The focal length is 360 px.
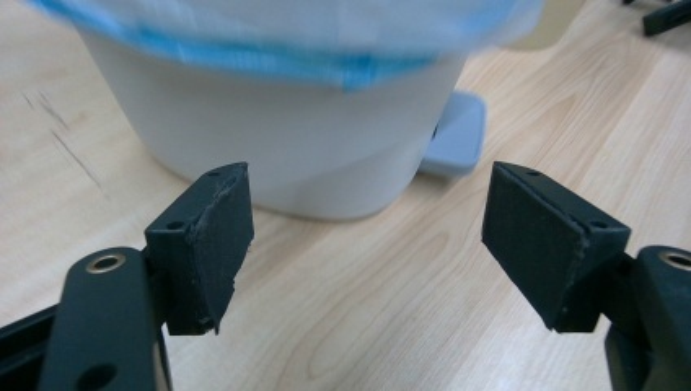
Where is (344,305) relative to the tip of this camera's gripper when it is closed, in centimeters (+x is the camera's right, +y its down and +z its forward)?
(-0.5, 5.9, 6.8)

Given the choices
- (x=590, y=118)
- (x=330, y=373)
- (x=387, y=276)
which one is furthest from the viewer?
(x=590, y=118)

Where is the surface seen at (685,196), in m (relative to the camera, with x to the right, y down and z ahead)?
(0.230, 0.000, 0.238)

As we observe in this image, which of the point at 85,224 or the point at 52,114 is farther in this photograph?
the point at 52,114

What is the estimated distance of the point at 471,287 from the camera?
0.612 feet

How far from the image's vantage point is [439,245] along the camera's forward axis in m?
0.201

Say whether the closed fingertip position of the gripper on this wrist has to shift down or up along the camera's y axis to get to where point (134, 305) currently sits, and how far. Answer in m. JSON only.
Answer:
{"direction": "down", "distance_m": 0.023}

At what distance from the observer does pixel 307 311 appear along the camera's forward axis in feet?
0.565

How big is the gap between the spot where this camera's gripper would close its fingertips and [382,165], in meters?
0.066

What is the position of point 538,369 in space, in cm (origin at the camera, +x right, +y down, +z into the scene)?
(9.0, 8.1, 16.3)

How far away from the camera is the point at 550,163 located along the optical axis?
0.814 feet

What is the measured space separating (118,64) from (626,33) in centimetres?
49.1

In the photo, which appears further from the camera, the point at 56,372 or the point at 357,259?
the point at 357,259

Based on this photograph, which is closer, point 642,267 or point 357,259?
point 642,267

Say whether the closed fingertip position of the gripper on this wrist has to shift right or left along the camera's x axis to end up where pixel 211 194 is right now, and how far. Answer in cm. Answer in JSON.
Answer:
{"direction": "left", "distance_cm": 3.7}

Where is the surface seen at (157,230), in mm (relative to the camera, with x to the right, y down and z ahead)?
(-38, 7, 70)

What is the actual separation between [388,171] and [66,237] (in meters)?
0.173

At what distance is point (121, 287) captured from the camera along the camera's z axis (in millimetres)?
63

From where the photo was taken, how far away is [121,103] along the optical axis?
0.600 feet

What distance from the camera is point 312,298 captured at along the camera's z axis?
6.93 inches

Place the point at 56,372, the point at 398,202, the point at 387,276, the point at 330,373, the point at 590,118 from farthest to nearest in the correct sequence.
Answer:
the point at 590,118 → the point at 398,202 → the point at 387,276 → the point at 330,373 → the point at 56,372

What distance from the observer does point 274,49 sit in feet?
0.325

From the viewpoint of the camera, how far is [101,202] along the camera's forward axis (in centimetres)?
19.9

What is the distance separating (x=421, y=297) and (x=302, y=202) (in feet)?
0.260

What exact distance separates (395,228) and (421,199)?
0.029 meters

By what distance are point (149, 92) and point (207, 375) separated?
0.413ft

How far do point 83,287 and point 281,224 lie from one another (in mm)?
138
